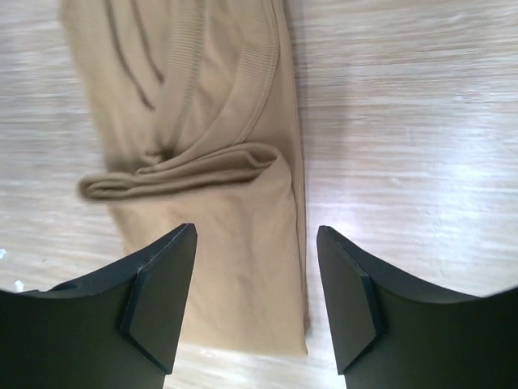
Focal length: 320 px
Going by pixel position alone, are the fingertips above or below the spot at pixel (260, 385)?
In the photo, the fingertips are above the spot at pixel (260, 385).

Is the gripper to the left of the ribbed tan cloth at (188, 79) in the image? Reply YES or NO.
NO

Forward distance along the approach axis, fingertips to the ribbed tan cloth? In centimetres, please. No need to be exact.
The ribbed tan cloth: 12 centimetres.

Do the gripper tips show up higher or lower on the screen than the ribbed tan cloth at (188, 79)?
The gripper tips are lower in the photo.

